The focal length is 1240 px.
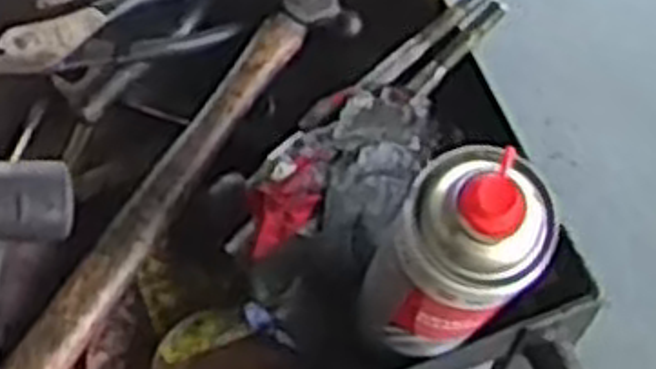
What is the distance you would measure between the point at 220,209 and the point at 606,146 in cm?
94.4

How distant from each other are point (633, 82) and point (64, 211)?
1193 mm

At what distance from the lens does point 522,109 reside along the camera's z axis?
5.504 ft

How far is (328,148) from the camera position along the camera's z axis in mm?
689

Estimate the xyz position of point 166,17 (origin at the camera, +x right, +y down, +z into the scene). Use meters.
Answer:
(-0.100, -0.103, 0.762)

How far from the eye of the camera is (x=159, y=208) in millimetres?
699

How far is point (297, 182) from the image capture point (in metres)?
0.67

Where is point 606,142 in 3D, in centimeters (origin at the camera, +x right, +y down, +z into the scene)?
(34.8, -5.2, 155.7)

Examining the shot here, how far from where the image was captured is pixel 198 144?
71.7 cm

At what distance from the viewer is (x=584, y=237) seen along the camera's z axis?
5.108 ft

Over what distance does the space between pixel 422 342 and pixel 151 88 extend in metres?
0.24

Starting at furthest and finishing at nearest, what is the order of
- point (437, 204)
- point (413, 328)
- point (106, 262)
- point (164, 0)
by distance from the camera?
point (164, 0), point (106, 262), point (413, 328), point (437, 204)

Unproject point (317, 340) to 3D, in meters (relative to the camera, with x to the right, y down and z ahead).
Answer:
(-0.006, 0.085, 0.676)

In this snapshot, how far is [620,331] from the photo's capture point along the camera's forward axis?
58.61 inches

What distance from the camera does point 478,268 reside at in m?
0.52

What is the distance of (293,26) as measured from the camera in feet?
2.46

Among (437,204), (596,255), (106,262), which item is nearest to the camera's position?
(437,204)

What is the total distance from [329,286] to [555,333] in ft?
0.42

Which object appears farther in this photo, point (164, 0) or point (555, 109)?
point (555, 109)

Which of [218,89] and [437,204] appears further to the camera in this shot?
[218,89]

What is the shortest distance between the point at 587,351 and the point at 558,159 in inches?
10.02

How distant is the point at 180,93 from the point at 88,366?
170mm

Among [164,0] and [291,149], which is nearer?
[291,149]
